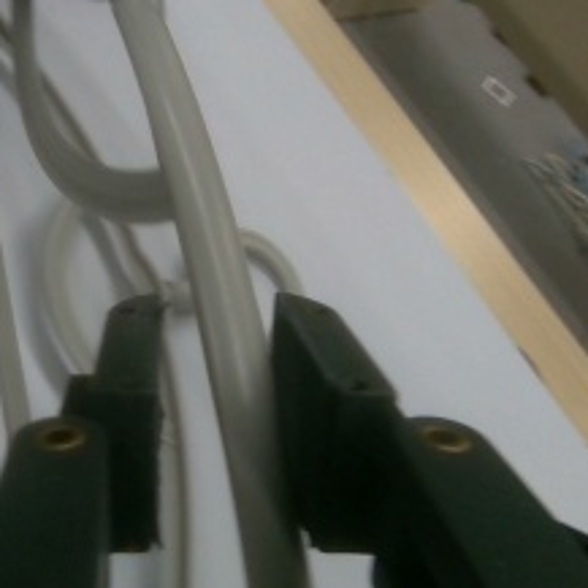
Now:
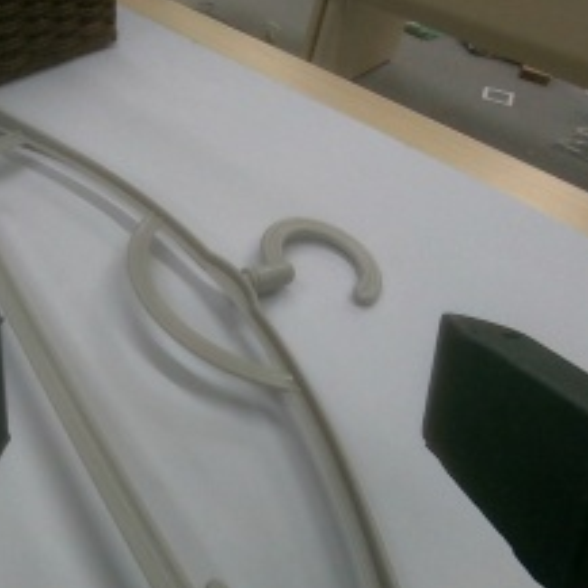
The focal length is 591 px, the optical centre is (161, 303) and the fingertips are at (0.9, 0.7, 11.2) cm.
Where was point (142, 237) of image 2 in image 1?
[76, 207]
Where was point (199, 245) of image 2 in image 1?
[133, 239]
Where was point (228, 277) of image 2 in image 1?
[148, 282]
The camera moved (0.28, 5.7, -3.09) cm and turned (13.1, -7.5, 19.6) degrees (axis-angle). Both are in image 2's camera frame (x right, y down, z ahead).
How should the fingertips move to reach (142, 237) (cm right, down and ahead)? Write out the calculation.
Match in image 1: (76, 207)
Lens distortion: small
Without the rotation = (76, 207) rotated by (-13.1, 7.5, -19.6) degrees = (149, 361)
Disparity in y = 361 − 237 = 124 px
Pixels from centre = 361 − 303 = 58 px
Depth = (focal length × move down − pixels from centre × move ahead) ÷ disparity = (591 × 5.7 − 58 × (-3.09)) ÷ 124 = (3368.7 − (-179.22)) ÷ 124 = 3547.92 ÷ 124 = 28.6 cm
Right of the camera = (x − centre x) × depth ÷ focal length = (142 − 161) × 28.6 ÷ 591 = -0.9 cm
Down from the camera = (y − centre y) × depth ÷ focal length = (237 − 303) × 28.6 ÷ 591 = -3.2 cm
From the fingertips = (right, down, depth) − fingertips = (-0.9, -3.2, 28.6) − (0.9, 0.7, 11.2) = (-1.8, -3.9, 17.4) cm
Is that point where the fingertips would close? no
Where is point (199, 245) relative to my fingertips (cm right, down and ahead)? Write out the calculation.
Match in image 1: (133, 239)
Lens distortion: small
Without the rotation = (133, 239) rotated by (-13.1, 7.5, -19.6) degrees = (212, 372)
Disparity in y = 372 − 245 = 127 px
Pixels from centre = 372 − 303 = 69 px
Depth = (focal length × move down − pixels from centre × move ahead) ÷ disparity = (591 × 5.7 − 69 × (-3.09)) ÷ 127 = (3368.7 − (-213.21)) ÷ 127 = 3581.91 ÷ 127 = 28.2 cm
Right of the camera = (x − centre x) × depth ÷ focal length = (199 − 161) × 28.2 ÷ 591 = 1.8 cm
Down from the camera = (y − centre y) × depth ÷ focal length = (245 − 303) × 28.2 ÷ 591 = -2.8 cm
From the fingertips = (right, down, depth) − fingertips = (1.8, -2.8, 28.2) − (0.9, 0.7, 11.2) = (0.9, -3.5, 17.0) cm
Is that point where the fingertips would close? no
